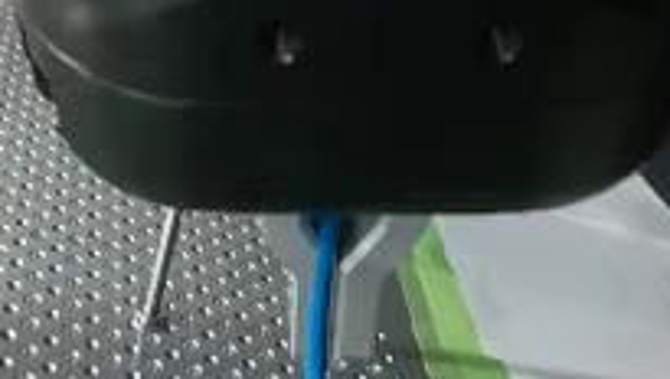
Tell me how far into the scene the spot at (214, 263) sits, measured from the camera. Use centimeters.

56.6

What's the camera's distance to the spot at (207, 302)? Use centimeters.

52.8

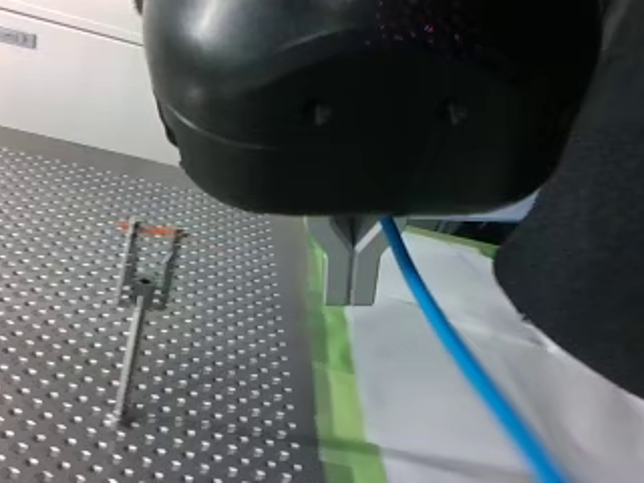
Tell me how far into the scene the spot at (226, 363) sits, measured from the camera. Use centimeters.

52.0

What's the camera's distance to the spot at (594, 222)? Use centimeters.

75.0

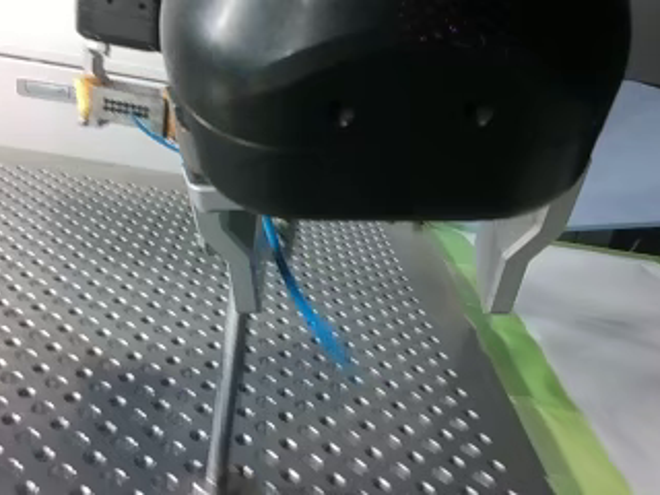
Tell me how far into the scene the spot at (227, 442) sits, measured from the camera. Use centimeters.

24.0

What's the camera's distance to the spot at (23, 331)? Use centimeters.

32.9

